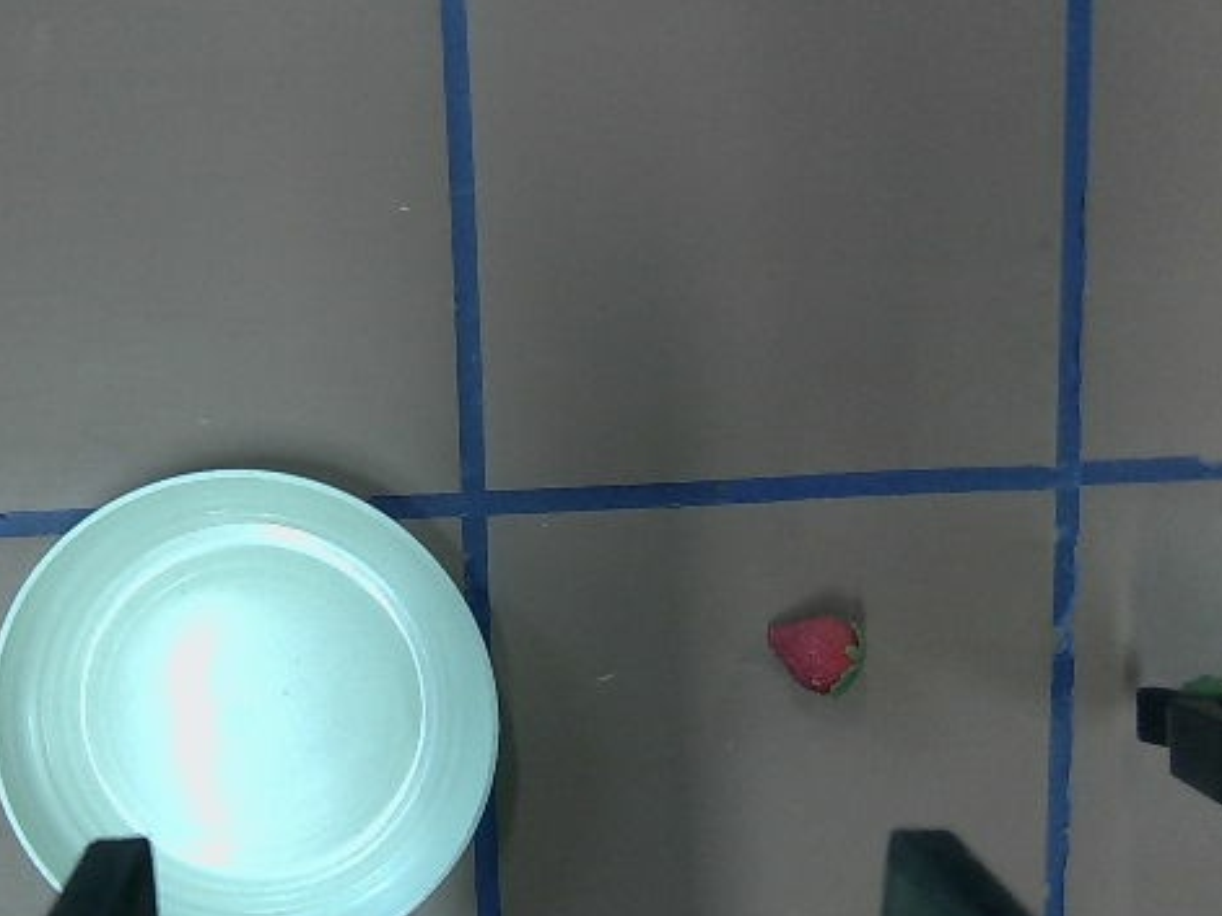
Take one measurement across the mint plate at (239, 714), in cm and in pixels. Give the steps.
Physical size ~ 19.8 cm
Edge pixels: (27, 581), (463, 853)
Apparent size = sqrt((463 - 27)**2 + (853 - 581)**2) = 514 px
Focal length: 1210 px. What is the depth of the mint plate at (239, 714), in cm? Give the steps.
Depth = focal length * physical size / apparent size = 1210 * 19.8 / 514 = 46.6 cm
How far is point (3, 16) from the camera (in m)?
0.460
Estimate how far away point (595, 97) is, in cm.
46.7
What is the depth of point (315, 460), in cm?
48.2
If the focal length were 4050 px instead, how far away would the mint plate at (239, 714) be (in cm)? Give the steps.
Depth = focal length * physical size / apparent size = 4050 * 19.8 / 514 = 156.0 cm
